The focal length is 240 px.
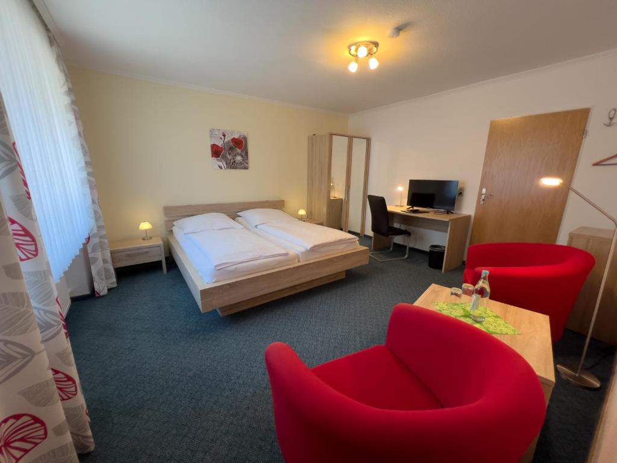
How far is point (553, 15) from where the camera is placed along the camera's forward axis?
1.73m

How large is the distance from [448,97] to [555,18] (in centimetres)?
165

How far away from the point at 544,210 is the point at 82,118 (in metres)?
5.28

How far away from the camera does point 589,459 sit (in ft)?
3.43

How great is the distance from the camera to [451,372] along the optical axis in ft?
3.03

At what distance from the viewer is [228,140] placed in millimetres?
3564

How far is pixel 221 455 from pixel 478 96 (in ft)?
14.0

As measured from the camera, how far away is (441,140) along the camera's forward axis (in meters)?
3.54

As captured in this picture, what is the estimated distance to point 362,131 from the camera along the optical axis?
465cm

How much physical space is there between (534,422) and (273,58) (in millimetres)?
3009

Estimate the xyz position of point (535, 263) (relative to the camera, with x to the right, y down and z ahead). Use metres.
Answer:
(1.91, 0.27, 2.04)

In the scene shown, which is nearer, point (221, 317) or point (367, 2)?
point (367, 2)

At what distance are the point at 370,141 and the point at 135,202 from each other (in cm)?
390

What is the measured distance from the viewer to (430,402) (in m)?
0.96

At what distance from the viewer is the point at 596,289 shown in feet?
6.06

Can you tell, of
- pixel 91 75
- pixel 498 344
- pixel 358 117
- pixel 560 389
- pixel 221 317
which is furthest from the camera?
pixel 358 117

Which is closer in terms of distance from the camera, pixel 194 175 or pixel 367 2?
pixel 367 2

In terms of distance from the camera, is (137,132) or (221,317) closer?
(221,317)

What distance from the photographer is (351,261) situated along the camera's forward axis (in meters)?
2.76

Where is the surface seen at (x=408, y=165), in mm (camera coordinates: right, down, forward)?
(1642, -1087, 3992)

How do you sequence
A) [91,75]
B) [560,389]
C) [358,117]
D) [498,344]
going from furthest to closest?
1. [358,117]
2. [91,75]
3. [560,389]
4. [498,344]

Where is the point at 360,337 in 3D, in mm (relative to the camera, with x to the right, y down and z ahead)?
(422, 861, 1963)

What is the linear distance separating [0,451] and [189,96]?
3.54m
